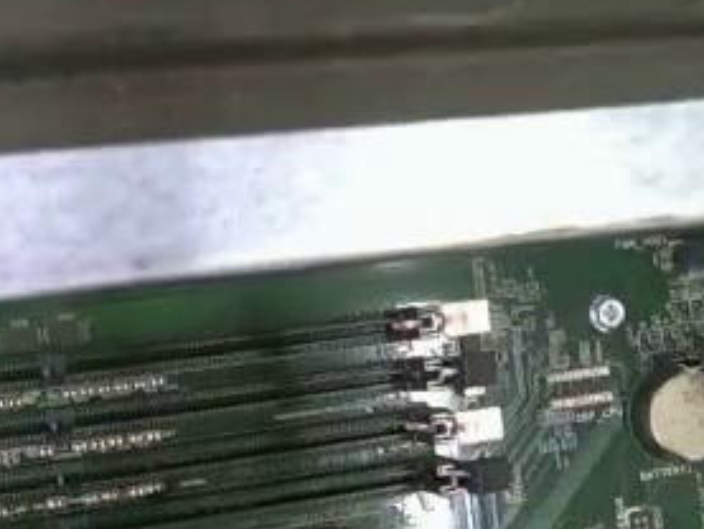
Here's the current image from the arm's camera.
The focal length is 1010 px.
Can you tell how far the spot at pixel (232,125) is from the camera (cm)?
4.8

The spot at pixel (151,484) from the spot at pixel (532,344), distance (cm)?
8.5

Tell me the distance from the camera to the spot at pixel (420,425). Answer in cm.
20.3

How much distance separates the camera from the spot at pixel (151,484) (cm)?
18.9

Depth to the spot at pixel (532,344), please. Answer in cm.
21.8

